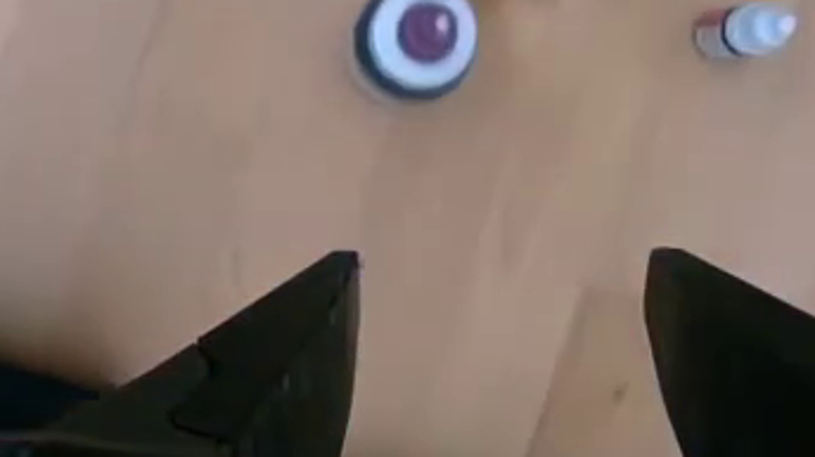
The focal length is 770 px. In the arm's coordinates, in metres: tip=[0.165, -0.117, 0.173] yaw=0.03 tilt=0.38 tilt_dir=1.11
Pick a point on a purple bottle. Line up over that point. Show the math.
Purple bottle: at (420, 39)
Spot straight below the gripper: (349, 195)
Gap right in the picture ≈ 0.020 m
Gap up in the picture ≈ 0.054 m
Picture right, in the arm's axes = (cos(yaw), sin(yaw)) = (cos(0.03), sin(0.03)) = (1.000, 0.030)
Picture up, in the arm's axes = (-sin(yaw), cos(yaw)) = (-0.030, 1.000)
Move = gap right × picture right + gap up × picture up = 0.020 × (1.000, 0.030) + 0.054 × (-0.030, 1.000) = (0.018, 0.055) m
Goal = tip + move = (0.165, -0.117) + (0.018, 0.055) = (0.183, -0.062) m
Length of the move = √(0.018² + 0.055²) = 0.058 m
Already lined up (within 0.02 m)? 0.058 ≥ 0.02, so no
